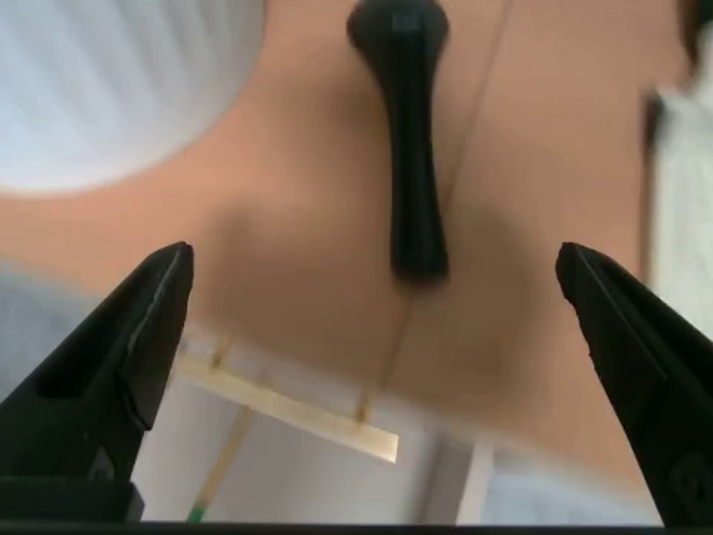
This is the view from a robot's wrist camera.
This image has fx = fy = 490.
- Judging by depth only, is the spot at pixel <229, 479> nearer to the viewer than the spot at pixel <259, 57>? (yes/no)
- No
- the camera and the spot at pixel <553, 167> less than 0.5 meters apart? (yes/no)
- Yes
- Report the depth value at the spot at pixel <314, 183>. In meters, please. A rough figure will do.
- 0.23 meters
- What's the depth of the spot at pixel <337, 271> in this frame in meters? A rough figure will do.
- 0.22 meters
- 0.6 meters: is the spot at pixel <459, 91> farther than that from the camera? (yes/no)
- No
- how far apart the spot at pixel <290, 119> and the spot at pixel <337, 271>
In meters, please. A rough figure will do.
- 0.08 meters
